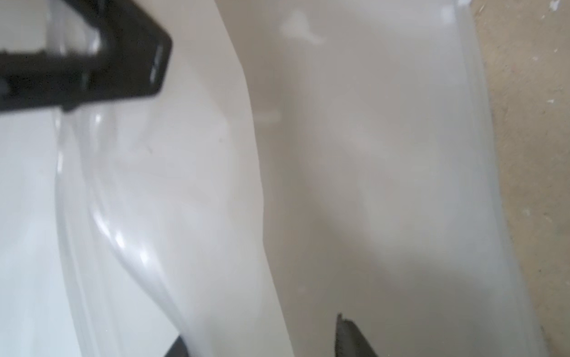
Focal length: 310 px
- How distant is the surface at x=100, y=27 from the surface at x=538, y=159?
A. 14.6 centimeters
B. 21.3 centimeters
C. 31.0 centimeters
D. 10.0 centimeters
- B.
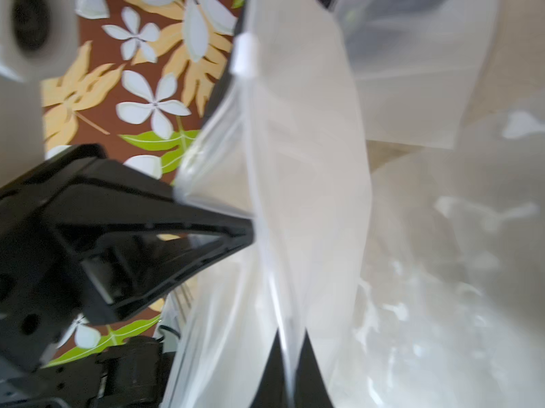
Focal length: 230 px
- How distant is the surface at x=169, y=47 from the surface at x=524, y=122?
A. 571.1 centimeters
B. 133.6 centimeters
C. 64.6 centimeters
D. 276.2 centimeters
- C.
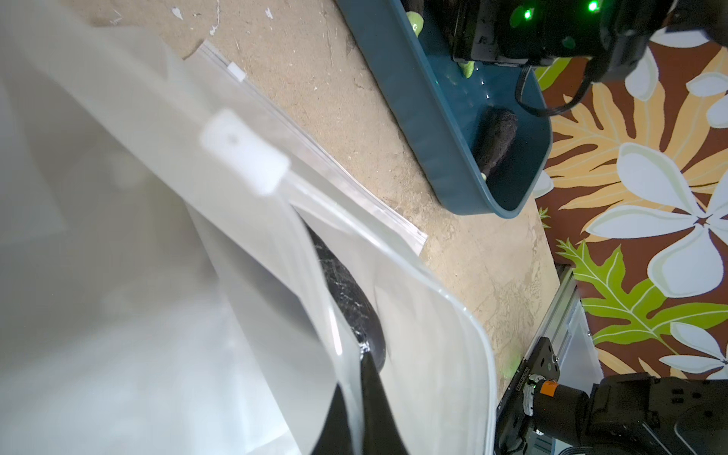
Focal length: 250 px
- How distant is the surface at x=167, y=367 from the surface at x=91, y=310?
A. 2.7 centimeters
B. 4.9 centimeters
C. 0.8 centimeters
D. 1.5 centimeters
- B.
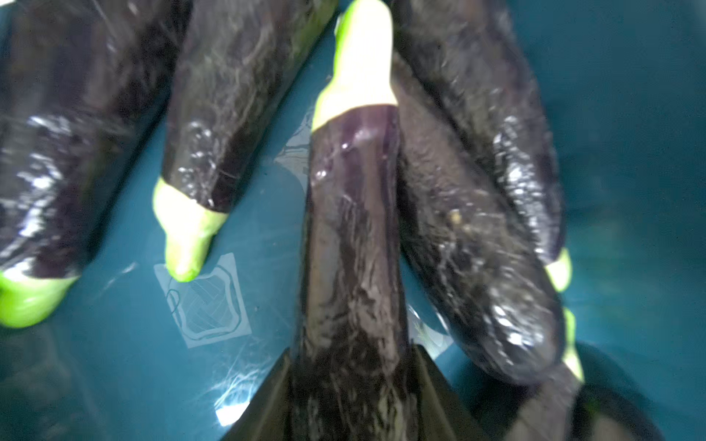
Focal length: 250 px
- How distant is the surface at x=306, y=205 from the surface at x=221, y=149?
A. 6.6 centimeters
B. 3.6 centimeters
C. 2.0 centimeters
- B.
